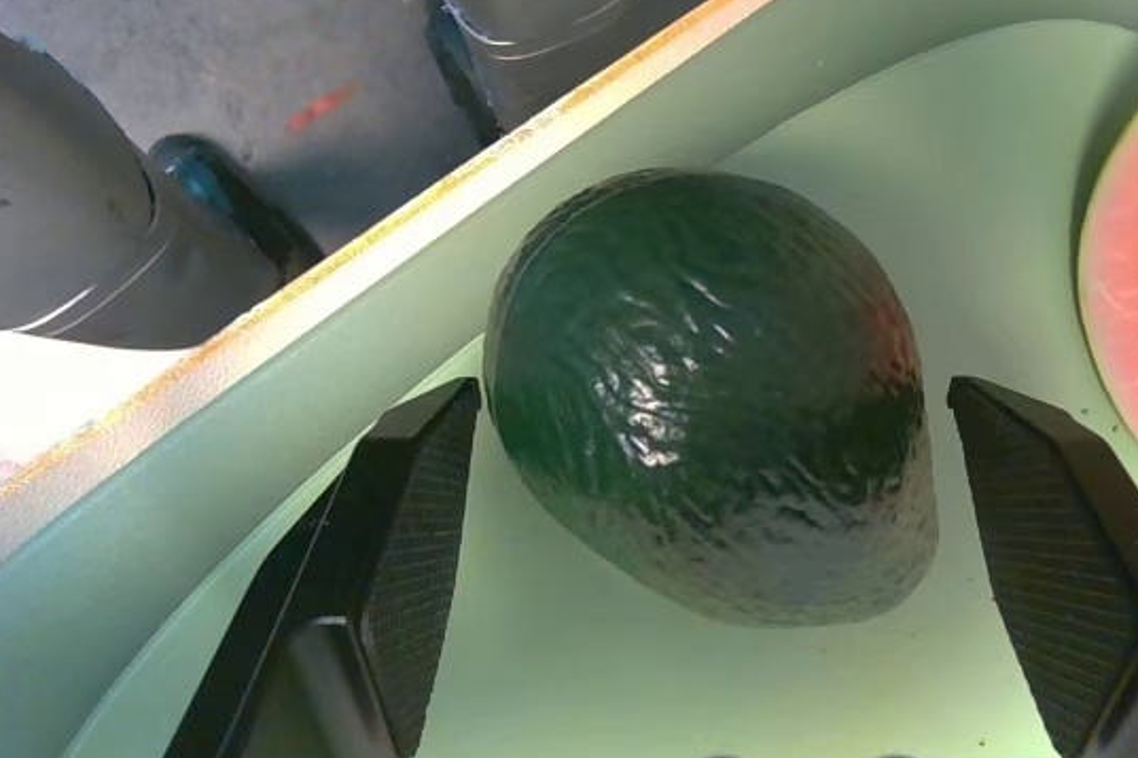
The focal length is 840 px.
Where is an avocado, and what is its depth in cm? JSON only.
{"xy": [702, 363], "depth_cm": 10.3}
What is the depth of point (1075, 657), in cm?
8.8
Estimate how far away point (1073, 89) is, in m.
0.175
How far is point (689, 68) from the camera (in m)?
0.154
